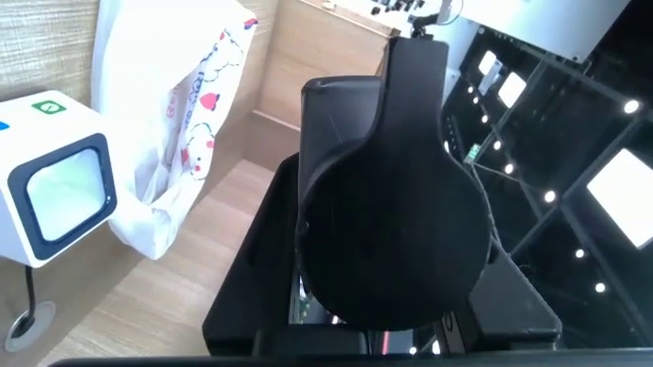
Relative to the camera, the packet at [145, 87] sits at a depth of 32cm.
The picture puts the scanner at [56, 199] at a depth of 27cm.
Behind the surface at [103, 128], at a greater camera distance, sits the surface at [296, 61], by 47cm.
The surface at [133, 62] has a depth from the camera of 30cm.
